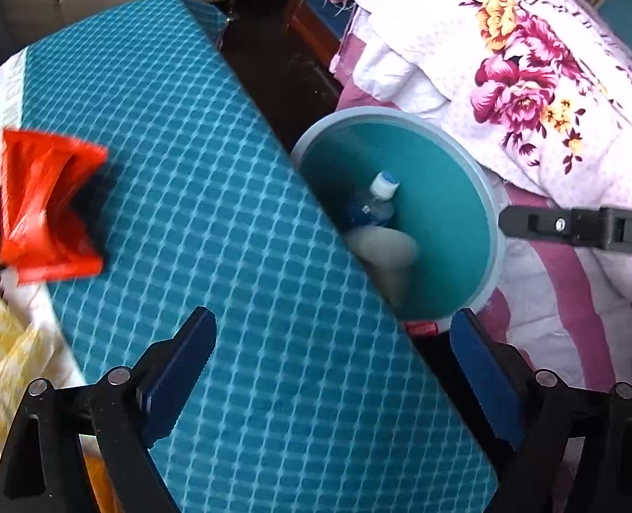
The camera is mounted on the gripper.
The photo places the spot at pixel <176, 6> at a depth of 9.4 in.
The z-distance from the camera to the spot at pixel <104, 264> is 6.3 in.
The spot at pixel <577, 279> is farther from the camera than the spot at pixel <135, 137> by 5.2 in.
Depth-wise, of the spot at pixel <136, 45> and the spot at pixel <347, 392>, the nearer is the spot at pixel <347, 392>.
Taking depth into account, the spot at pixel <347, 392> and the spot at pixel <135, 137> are 8.6 in apart.
